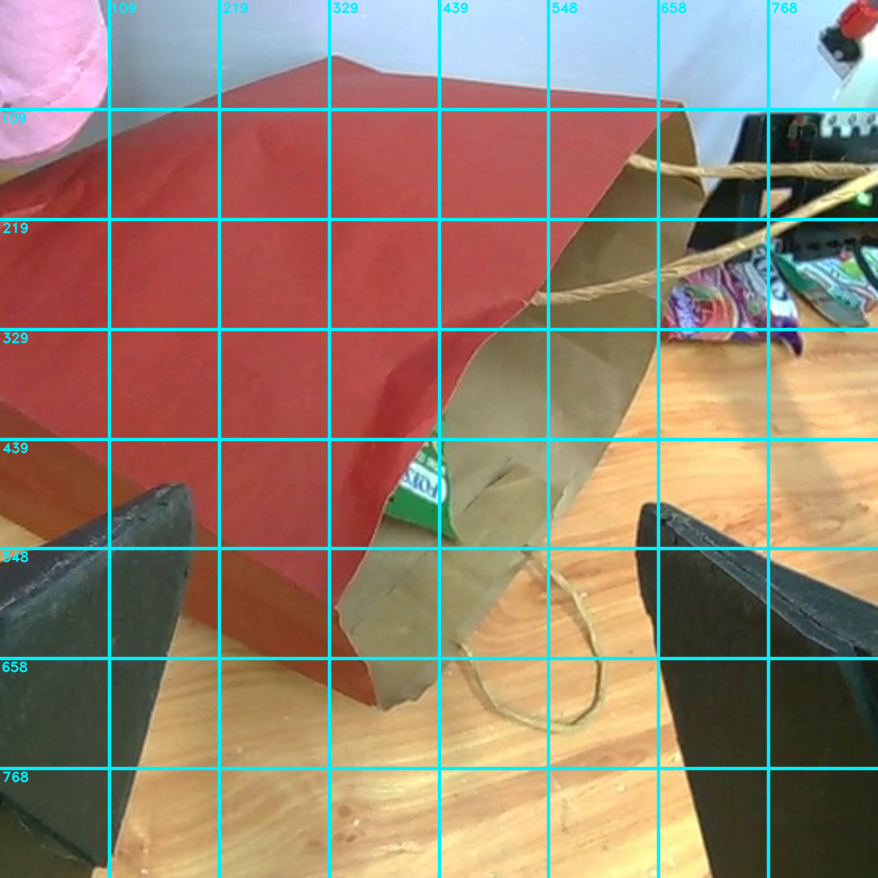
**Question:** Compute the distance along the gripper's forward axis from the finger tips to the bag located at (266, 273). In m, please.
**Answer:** 0.13

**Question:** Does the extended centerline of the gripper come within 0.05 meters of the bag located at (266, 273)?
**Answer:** No

